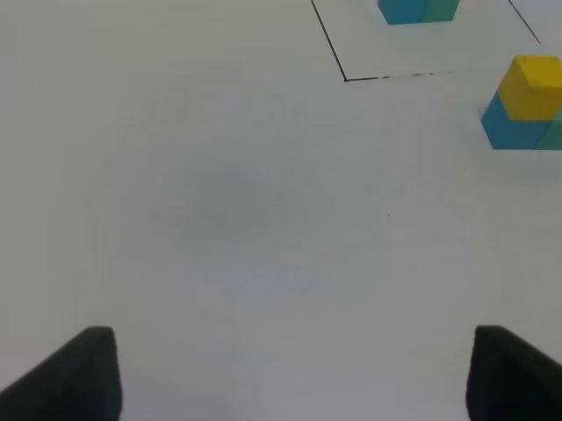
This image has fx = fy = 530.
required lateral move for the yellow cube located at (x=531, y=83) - Right
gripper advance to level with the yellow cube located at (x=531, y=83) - 0.349 m
